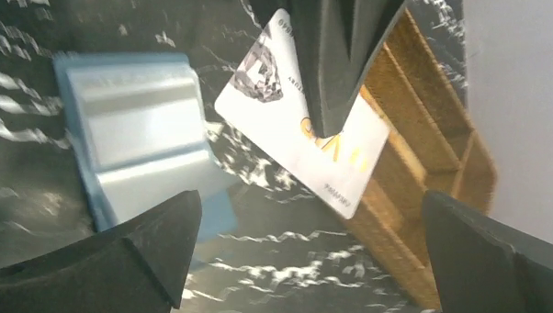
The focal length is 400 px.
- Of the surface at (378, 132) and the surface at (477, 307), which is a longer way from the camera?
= surface at (378, 132)
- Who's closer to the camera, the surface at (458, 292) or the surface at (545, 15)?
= surface at (458, 292)
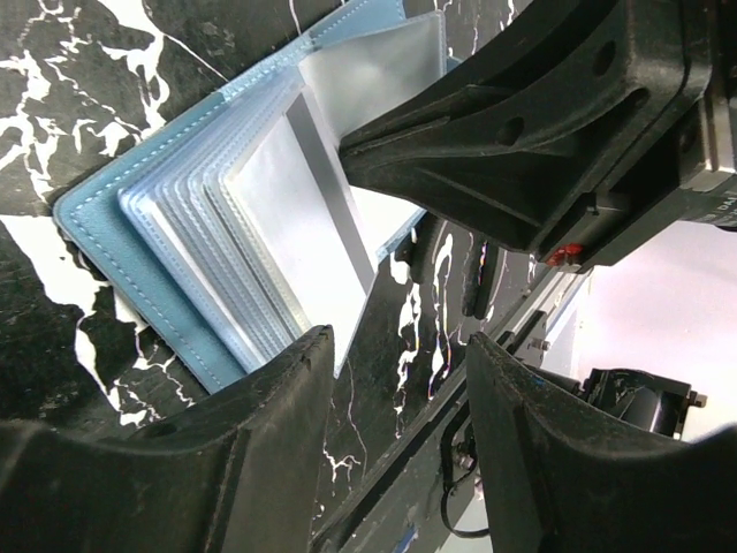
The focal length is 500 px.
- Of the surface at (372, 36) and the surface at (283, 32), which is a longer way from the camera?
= surface at (372, 36)
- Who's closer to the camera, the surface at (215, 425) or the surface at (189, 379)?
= surface at (215, 425)
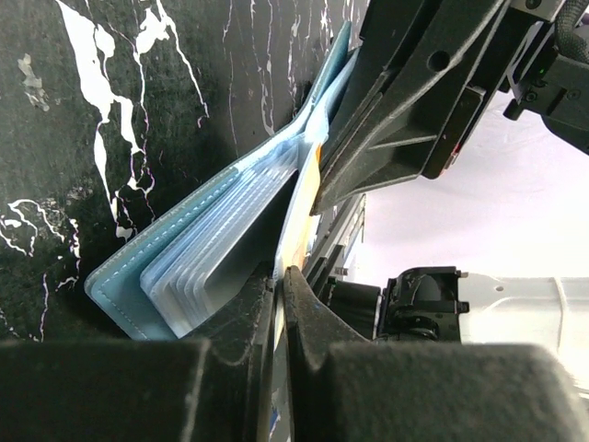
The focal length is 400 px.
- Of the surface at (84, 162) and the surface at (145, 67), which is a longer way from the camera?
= surface at (145, 67)
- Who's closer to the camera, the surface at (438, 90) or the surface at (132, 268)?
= surface at (132, 268)
